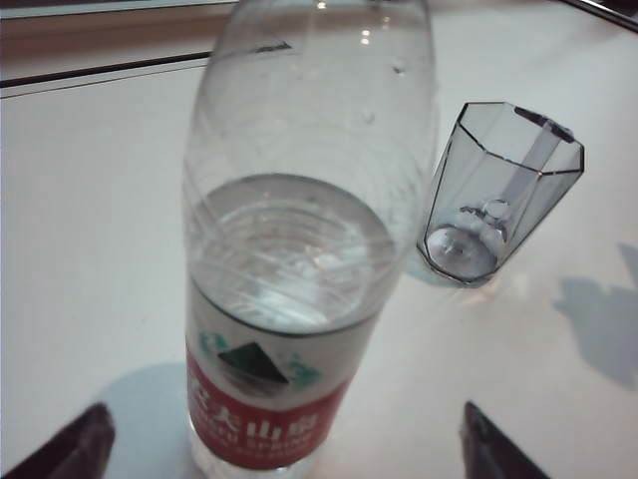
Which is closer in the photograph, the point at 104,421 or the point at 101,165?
the point at 104,421

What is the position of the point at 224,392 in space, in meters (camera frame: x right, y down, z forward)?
(-0.031, 0.046, 0.138)

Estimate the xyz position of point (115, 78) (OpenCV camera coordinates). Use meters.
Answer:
(-0.199, -0.152, 0.428)

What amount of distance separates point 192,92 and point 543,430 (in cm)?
39.7

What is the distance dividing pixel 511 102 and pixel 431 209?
1.120 ft

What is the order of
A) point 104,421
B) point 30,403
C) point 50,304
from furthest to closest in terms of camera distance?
point 50,304 → point 30,403 → point 104,421

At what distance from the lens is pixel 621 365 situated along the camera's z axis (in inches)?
11.50

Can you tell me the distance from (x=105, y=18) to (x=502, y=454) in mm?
591

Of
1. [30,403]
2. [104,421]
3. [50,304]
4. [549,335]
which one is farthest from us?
[549,335]

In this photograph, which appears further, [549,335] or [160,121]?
[160,121]

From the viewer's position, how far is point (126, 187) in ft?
1.065

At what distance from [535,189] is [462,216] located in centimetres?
5.1

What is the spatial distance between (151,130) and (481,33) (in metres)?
0.599

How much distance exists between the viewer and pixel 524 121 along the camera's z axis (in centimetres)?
30.2

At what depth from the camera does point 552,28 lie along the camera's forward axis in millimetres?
861

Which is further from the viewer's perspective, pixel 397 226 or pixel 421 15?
pixel 421 15

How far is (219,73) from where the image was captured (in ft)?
1.559

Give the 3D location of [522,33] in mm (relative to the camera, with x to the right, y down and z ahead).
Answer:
(344, -364, 800)

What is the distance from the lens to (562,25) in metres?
0.895

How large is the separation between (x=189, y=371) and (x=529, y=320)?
0.239 metres

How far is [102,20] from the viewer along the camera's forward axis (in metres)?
0.508

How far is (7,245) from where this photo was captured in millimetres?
269

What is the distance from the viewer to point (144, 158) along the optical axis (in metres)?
0.352
